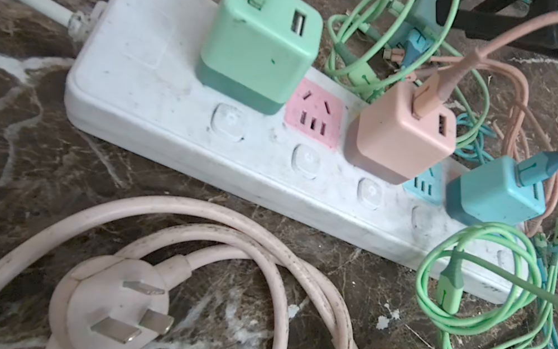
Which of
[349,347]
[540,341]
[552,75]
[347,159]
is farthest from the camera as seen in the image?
[552,75]

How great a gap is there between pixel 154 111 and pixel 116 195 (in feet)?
0.132

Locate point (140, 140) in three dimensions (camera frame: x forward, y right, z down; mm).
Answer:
(174, -57, -12)

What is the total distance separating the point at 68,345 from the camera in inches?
5.32

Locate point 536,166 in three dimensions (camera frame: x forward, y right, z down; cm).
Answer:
(19.2, 14.5, -0.4)

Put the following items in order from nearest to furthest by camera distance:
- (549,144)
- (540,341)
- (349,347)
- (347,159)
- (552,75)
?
1. (349,347)
2. (347,159)
3. (540,341)
4. (549,144)
5. (552,75)

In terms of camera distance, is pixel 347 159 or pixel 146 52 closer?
pixel 146 52

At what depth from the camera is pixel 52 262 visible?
16.0 centimetres

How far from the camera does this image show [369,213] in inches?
7.96

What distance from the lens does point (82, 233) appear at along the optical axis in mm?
167

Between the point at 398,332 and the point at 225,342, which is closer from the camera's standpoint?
the point at 225,342

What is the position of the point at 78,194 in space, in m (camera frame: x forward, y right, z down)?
(0.173, -0.082, 0.009)

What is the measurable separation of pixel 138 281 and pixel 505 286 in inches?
9.04

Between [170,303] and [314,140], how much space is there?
102 mm

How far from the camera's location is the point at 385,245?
21.3cm

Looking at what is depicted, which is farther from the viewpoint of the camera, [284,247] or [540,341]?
[540,341]

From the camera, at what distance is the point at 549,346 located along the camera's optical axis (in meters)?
0.277

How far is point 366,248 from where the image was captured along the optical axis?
22.2 centimetres

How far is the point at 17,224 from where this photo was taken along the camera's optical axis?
0.160 m

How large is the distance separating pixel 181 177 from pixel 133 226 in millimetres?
32

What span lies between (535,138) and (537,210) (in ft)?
0.798

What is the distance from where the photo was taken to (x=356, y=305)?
21.2cm

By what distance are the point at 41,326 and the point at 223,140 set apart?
0.318ft
